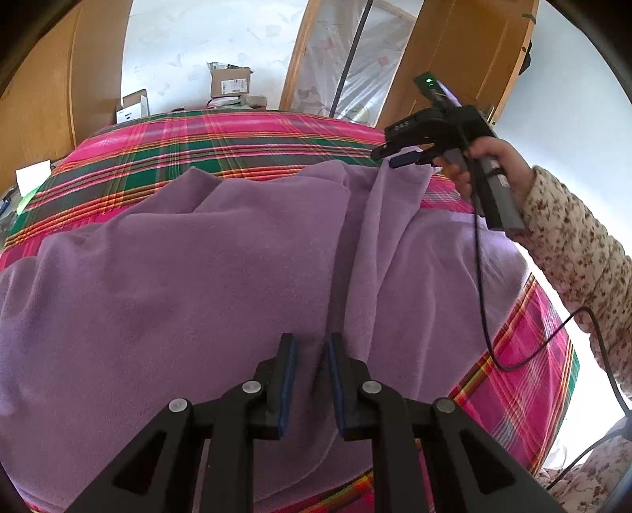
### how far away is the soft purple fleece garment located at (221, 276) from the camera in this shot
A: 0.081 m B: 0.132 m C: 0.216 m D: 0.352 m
B

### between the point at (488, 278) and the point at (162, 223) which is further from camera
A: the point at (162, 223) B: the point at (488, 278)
B

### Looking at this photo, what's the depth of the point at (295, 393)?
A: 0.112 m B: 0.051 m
A

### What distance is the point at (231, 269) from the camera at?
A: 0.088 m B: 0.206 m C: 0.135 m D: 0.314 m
C

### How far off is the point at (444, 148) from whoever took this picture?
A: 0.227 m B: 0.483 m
A

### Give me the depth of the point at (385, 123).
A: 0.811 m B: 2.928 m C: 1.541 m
C

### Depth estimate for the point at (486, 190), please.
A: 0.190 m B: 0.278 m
A

